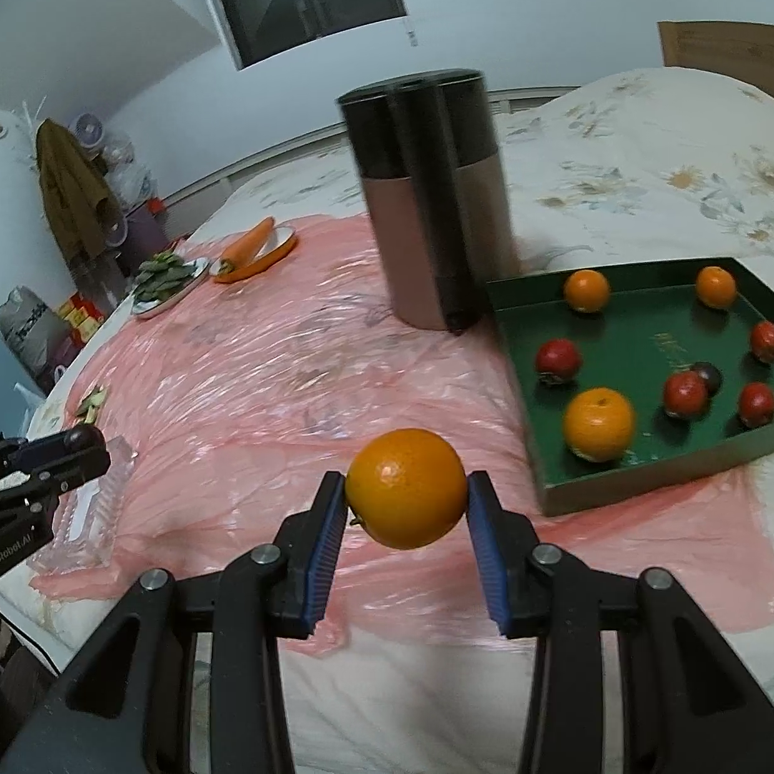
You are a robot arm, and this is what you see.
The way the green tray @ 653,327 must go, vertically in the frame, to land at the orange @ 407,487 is down.
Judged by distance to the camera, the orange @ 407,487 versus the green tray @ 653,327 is closer.
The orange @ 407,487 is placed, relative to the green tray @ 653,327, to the left in this shot.
